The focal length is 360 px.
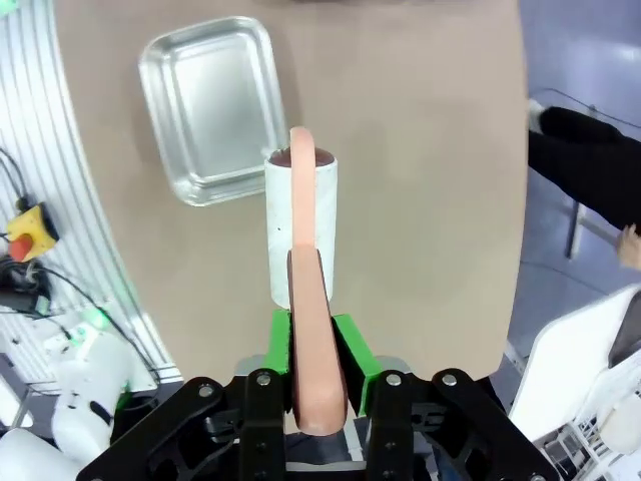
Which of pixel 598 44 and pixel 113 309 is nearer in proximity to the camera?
pixel 113 309

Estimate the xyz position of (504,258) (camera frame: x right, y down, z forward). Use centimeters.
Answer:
(30.2, 1.8, 54.9)

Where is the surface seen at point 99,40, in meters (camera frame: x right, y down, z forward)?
(-0.254, -0.237, 0.311)

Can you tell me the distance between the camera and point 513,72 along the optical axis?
1.358 feet

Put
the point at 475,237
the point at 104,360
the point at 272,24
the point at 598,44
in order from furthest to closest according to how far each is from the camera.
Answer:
the point at 598,44 → the point at 104,360 → the point at 475,237 → the point at 272,24

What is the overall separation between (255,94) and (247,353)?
0.371 m

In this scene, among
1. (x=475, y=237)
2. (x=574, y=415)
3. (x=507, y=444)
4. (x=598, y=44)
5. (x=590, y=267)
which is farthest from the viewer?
(x=590, y=267)

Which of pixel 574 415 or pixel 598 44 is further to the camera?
pixel 598 44

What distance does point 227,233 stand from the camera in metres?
0.447

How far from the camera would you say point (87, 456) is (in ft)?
1.411

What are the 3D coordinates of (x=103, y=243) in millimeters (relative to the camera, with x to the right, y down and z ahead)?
(-385, -8, 562)

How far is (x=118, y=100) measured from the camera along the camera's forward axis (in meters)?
0.349

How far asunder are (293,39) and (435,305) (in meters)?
0.437

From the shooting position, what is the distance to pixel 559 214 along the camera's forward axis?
5.456ft

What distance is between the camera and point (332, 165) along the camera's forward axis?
0.670ft

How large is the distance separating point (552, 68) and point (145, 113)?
1.584 meters

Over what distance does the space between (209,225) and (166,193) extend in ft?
0.221

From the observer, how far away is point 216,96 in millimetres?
372

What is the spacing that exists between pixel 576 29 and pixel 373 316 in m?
1.632

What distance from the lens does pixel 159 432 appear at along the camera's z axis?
0.265ft

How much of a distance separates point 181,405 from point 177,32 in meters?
0.333

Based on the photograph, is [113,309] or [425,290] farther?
[113,309]

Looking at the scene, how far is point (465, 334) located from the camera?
606 mm
